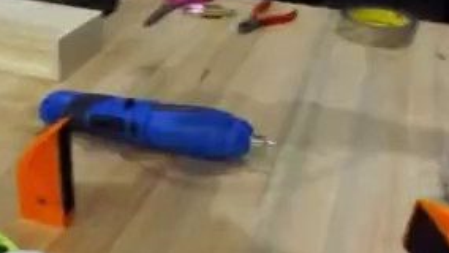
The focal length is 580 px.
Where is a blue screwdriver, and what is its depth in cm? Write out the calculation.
Location: (179, 128)
Opposite edges: (151, 147), (160, 102)
Apparent size = sqrt((160 - 151)**2 + (147 - 102)**2) = 46 px
Real size ~ 4.2 cm
Depth = focal length * real size / apparent size = 580 * 4.2 / 46 = 53.0 cm
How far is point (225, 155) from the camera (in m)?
0.51
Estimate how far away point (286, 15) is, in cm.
86.6
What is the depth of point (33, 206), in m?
0.45
